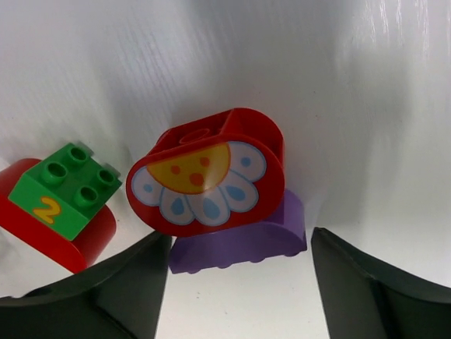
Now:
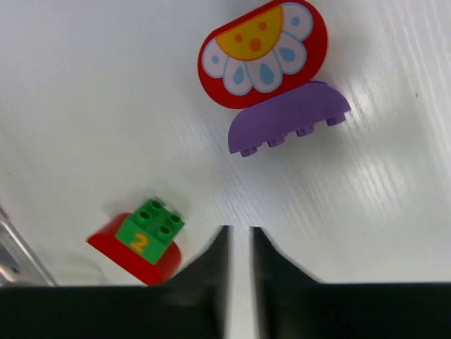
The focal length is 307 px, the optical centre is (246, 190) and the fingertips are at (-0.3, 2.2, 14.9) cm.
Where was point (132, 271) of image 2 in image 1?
[39, 247]
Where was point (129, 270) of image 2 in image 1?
[34, 245]
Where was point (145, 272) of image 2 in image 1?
[58, 250]
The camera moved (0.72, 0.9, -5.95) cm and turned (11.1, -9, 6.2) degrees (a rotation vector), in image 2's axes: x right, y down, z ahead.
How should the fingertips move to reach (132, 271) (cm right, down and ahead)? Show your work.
Same point in image 1: (39, 247)
Lens distortion: small
Corrected for the turn = (39, 247) rotated by (-11.1, 9, -6.2) degrees = (103, 323)
Disparity in y = 323 - 271 = 52 px
Pixels from centre = 323 - 190 = 133 px
Depth = (focal length · move down - pixels from centre · move ahead) / disparity = (307 · 0.9 - 133 · (-5.95)) / 52 = (276.3 - (-791.35)) / 52 = 1067.65 / 52 = 20.5 cm
Right of the camera = (x - centre x) · depth / focal length = (132 - 246) · 20.5 / 307 = -7.6 cm
Down from the camera = (y - centre y) · depth / focal length = (271 - 190) · 20.5 / 307 = 5.4 cm
From the fingertips = (right, down, depth) - fingertips = (-7.6, 5.4, 20.5) - (-0.3, 2.2, 14.9) = (-7.3, 3.2, 5.6) cm
Between the fingers? no
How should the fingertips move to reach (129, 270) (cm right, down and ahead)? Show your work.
Same point in image 1: (34, 245)
Lens distortion: small
Corrected for the turn = (34, 245) rotated by (-11.1, 9, -6.2) degrees = (99, 321)
Disparity in y = 321 - 270 = 51 px
Pixels from centre = 321 - 190 = 131 px
Depth = (focal length · move down - pixels from centre · move ahead) / disparity = (307 · 0.9 - 131 · (-5.95)) / 51 = (276.3 - (-779.45)) / 51 = 1055.75 / 51 = 20.7 cm
Right of the camera = (x - centre x) · depth / focal length = (129 - 246) · 20.7 / 307 = -7.9 cm
Down from the camera = (y - centre y) · depth / focal length = (270 - 190) · 20.7 / 307 = 5.4 cm
From the fingertips = (right, down, depth) - fingertips = (-7.9, 5.4, 20.7) - (-0.3, 2.2, 14.9) = (-7.6, 3.2, 5.8) cm
Between the fingers? no
